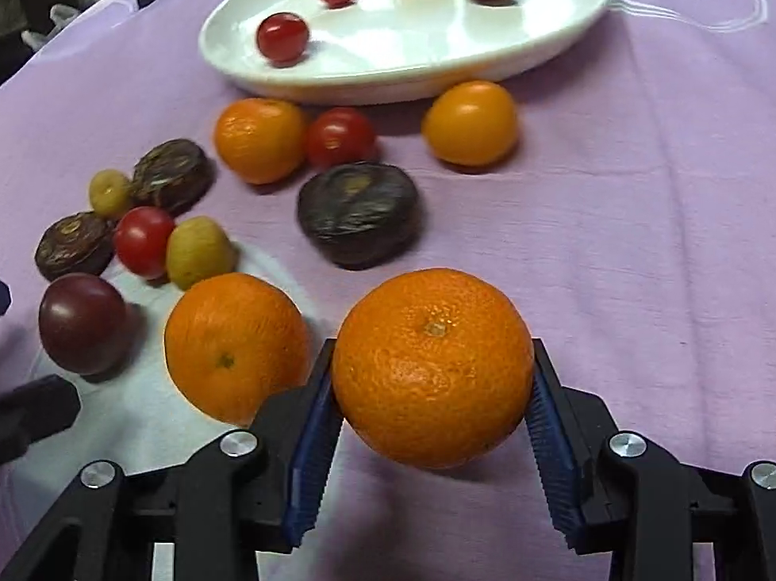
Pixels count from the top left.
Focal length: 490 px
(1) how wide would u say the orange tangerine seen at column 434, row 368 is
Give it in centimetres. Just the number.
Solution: 4.4
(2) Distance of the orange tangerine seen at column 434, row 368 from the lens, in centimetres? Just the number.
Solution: 9.3
